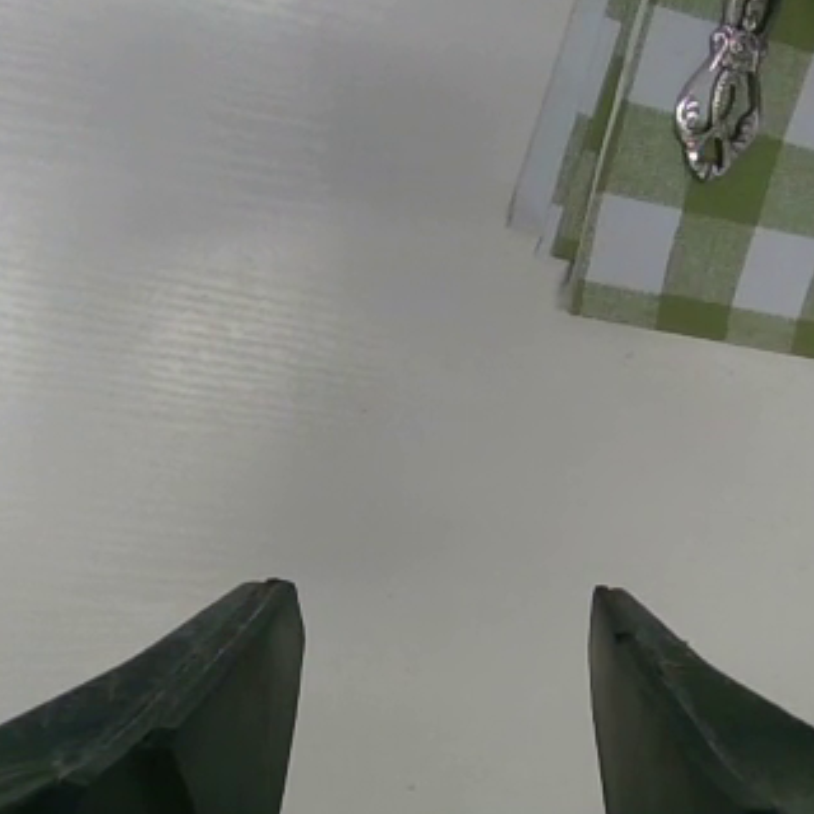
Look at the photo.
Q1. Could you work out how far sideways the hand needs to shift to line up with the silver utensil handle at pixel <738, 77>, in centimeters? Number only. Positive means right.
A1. +7.4

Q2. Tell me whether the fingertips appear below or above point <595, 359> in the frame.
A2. below

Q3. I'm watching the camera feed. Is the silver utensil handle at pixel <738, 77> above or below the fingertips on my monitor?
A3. above

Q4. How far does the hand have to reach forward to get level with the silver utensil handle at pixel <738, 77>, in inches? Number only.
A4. 6.8

